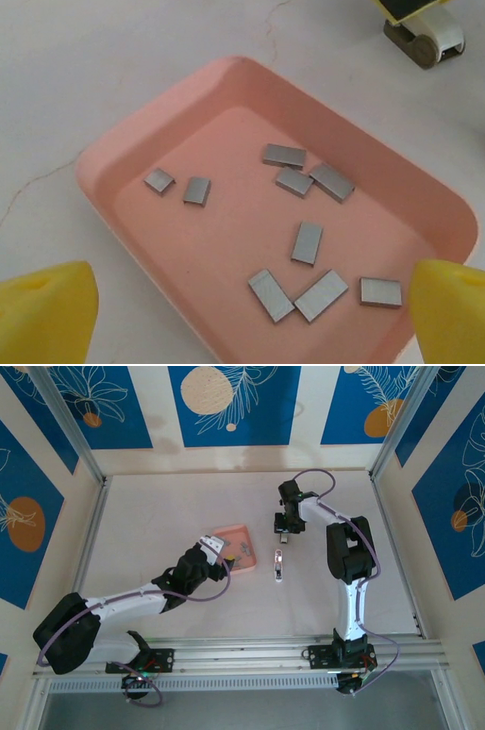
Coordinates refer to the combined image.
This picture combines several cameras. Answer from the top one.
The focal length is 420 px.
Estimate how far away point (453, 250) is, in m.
0.212
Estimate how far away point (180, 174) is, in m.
0.271
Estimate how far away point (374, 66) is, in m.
0.319
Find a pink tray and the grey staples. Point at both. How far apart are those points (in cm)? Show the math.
Pink tray: pixel (118, 170), depth ≈ 25.5 cm
Grey staples: pixel (308, 241), depth ≈ 23.0 cm
Difference across the image ≈ 11.7 cm
Depth difference = 25.5 - 23.0 = 2.5 cm
Straight-line distance = sqrt(difference across the image^2 + depth difference^2) = sqrt(11.7^2 + 2.5^2) = 12.0 cm
